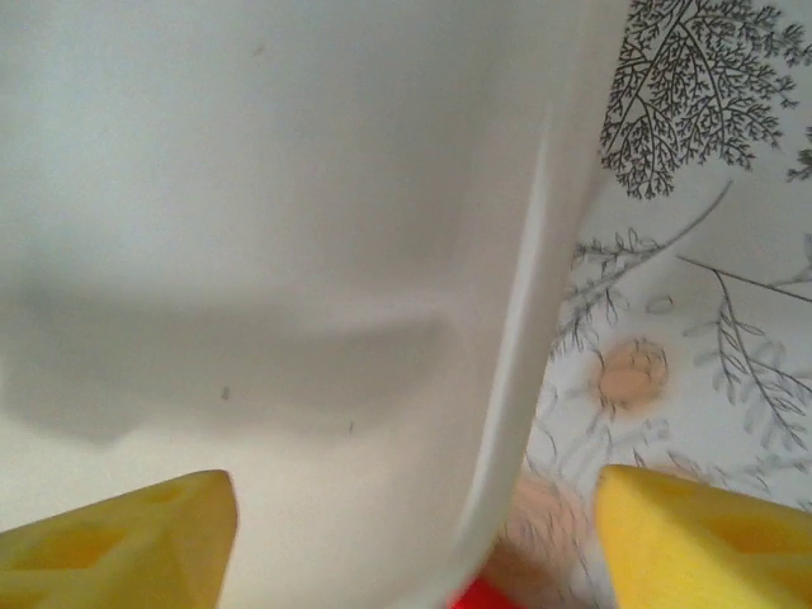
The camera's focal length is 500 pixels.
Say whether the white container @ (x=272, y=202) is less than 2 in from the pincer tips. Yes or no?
No

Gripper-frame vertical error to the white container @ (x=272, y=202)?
1.5 in up

